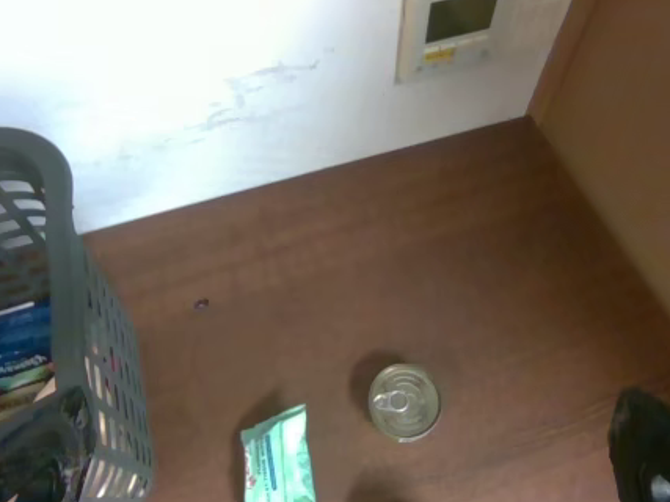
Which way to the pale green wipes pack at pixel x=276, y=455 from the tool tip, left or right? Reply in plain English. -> From what I can see, left.
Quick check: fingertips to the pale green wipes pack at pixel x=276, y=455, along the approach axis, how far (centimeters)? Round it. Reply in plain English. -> Approx. 28 centimetres.
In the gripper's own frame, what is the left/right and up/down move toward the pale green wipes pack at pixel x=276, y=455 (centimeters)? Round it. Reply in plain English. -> The gripper should go 8 centimetres to the left and 33 centimetres down.
